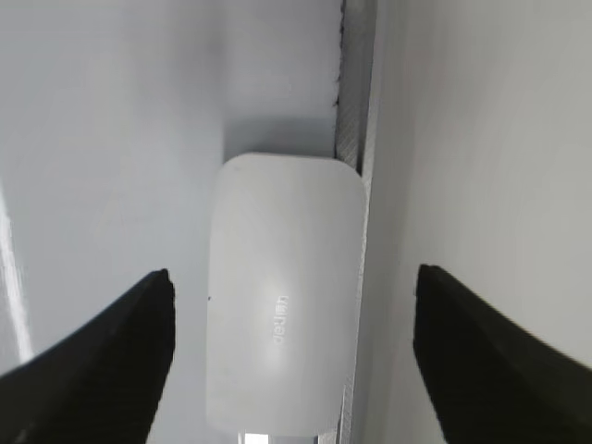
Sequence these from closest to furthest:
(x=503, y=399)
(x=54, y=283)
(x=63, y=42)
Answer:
(x=503, y=399) < (x=63, y=42) < (x=54, y=283)

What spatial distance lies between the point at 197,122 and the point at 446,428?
0.153 meters

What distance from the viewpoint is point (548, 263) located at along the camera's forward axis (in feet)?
0.770

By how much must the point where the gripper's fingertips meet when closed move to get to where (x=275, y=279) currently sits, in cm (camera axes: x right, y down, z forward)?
(-0.9, 0.8, 8.1)

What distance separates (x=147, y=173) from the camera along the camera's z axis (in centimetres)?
20.7

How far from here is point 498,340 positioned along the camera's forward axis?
8.3 cm

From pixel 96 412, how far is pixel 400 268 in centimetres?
17.9

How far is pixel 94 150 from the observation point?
20.4 centimetres

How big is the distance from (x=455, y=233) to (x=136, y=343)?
17.6 centimetres

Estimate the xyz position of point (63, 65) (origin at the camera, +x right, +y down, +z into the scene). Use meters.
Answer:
(-0.099, -0.059, 0.193)

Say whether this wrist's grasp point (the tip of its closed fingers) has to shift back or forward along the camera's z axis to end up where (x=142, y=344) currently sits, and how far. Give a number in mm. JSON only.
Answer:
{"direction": "back", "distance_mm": 25}

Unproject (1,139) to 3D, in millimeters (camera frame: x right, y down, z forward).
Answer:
(-130, -29, 201)

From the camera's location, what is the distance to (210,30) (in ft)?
0.625

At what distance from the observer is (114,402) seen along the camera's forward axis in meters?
0.083

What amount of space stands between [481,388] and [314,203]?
0.121 m

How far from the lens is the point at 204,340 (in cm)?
23.3

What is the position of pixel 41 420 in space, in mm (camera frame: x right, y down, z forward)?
(-34, 29, 60)

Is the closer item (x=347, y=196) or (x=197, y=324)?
(x=347, y=196)

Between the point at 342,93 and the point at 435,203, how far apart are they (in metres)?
0.072

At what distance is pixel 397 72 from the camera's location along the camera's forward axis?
8.05 inches

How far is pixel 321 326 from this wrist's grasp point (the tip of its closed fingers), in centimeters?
9.5

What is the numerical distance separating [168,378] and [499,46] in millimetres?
228

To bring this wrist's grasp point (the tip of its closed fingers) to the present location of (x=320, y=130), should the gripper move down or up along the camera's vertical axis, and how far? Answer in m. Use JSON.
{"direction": "up", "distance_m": 0.059}

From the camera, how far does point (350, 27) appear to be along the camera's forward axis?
0.632 feet

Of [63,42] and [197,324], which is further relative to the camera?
[197,324]

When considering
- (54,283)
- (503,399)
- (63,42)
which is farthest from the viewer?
(54,283)

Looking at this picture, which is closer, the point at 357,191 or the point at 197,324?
the point at 357,191
